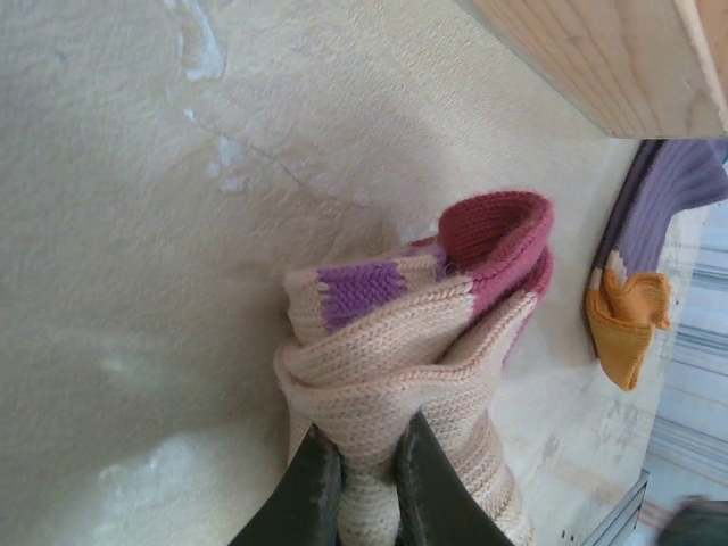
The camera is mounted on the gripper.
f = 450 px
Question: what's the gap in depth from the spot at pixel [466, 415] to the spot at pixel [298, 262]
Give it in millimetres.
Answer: 22 mm.

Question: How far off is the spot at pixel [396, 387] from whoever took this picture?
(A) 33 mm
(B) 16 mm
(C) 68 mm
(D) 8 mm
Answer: (C) 68 mm

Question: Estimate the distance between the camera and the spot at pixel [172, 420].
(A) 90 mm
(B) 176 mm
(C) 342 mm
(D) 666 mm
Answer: (A) 90 mm

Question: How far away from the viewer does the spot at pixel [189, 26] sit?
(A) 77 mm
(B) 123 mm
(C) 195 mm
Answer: (A) 77 mm

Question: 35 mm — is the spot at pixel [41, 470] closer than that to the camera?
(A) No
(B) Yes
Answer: (A) No

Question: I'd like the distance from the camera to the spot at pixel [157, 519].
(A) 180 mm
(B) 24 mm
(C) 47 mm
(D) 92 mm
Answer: (D) 92 mm

